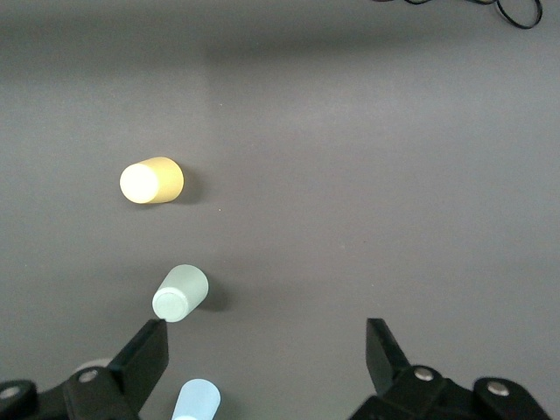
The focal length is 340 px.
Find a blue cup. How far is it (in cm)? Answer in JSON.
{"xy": [196, 400], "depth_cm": 57.9}
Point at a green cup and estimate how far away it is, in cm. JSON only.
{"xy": [179, 292], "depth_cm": 50.1}
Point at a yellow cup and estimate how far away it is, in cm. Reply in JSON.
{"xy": [150, 181], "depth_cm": 48.1}
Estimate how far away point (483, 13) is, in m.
0.517
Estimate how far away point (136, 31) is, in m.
0.529
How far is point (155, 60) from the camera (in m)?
0.535
